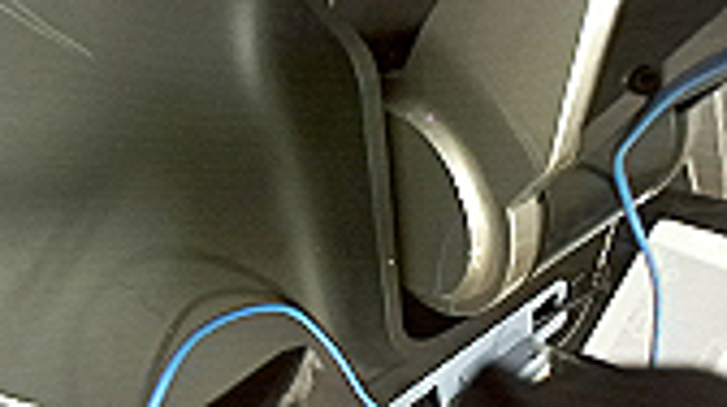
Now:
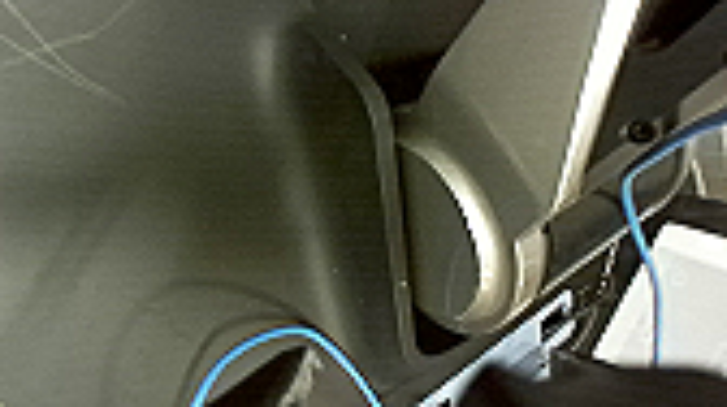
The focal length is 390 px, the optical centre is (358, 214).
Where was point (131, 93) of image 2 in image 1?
[100, 44]
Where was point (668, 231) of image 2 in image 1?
[662, 227]
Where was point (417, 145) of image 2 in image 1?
[406, 110]
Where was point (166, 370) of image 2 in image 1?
[137, 346]
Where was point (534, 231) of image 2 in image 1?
[528, 199]
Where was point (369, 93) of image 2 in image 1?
[356, 51]
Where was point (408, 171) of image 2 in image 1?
[397, 139]
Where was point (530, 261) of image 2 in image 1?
[523, 235]
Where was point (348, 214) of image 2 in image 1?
[334, 186]
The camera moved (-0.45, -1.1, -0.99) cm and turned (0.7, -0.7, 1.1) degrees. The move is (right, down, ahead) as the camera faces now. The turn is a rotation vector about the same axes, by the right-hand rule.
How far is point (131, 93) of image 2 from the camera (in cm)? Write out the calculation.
In image 1: (100, 44)
Lens distortion: small
Without the rotation = (100, 44) rotated by (-0.7, 0.7, -1.1) degrees = (105, 56)
Disparity in y = 56 - 93 = -37 px
Pixels from centre = 56 - 214 = -158 px
Depth = (focal length * move down - pixels from centre * move ahead) / disparity = (390 * (-1.1) - (-158) * (-0.99)) / (-37) = (-429 - 156.42) / (-37) = -585.42 / (-37) = 15.8 cm
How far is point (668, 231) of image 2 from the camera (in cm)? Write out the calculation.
In image 1: (662, 227)
Lens distortion: small
Without the rotation = (662, 227) rotated by (-0.7, 0.7, -1.1) degrees = (670, 226)
Disparity in y = 226 - 231 = -5 px, too small to triangulate
Depth ~ 78.4 cm
